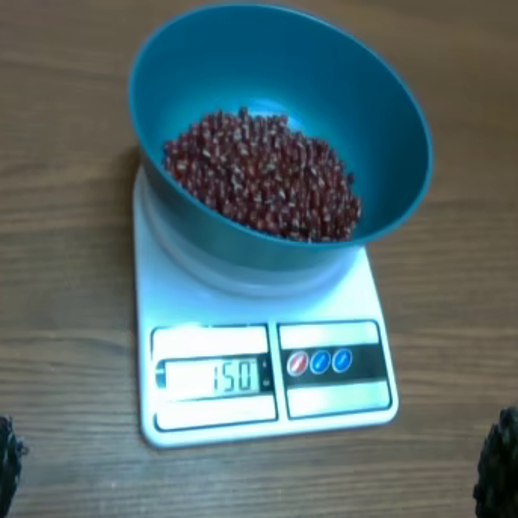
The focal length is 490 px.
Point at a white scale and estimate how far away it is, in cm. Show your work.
Position in the image: (265, 354)
Endpoints: (138, 309), (378, 300)
Apparent size = sqrt((378 - 138)^2 + (309 - 300)^2) = 240 px
Actual size ≈ 15.1 cm
Depth = focal length * actual size / apparent size = 490 * 15.1 / 240 = 30.8 cm
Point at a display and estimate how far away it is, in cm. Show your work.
Position in the image: (212, 378)
Endpoints: (166, 381), (258, 375)
Apparent size = sqrt((258 - 166)^2 + (381 - 375)^2) = 92 px
Actual size ≈ 5.1 cm
Depth = focal length * actual size / apparent size = 490 * 5.1 / 92 = 27.2 cm
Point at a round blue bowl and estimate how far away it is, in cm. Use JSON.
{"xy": [259, 58], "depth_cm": 31.6}
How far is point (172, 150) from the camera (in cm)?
29.7
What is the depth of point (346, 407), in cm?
28.7
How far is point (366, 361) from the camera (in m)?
0.301
